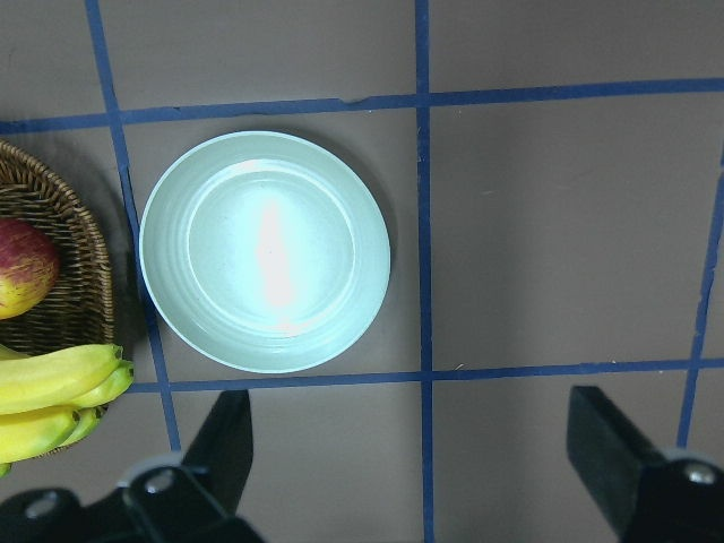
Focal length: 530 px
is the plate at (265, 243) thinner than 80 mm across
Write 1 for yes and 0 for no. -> 0
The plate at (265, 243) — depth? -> approx. 428 mm
